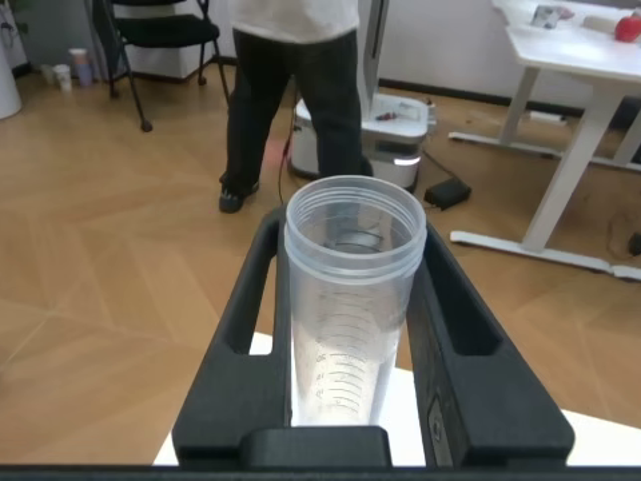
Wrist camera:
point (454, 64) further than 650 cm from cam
No.

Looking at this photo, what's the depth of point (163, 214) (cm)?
166.9

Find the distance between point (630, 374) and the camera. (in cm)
126.7

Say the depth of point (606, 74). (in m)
1.141

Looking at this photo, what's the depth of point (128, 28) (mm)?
2119

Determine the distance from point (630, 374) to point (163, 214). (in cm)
164.2

